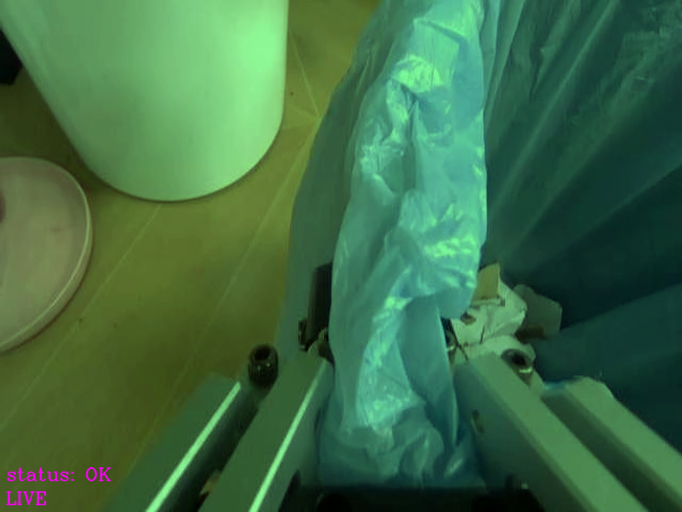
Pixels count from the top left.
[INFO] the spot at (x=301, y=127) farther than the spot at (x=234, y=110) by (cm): 16
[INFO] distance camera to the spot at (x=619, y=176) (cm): 18
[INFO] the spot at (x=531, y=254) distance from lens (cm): 23
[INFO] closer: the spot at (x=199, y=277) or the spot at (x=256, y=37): spot at (x=256, y=37)
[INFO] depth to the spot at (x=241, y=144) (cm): 51
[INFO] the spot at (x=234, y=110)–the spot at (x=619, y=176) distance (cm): 41
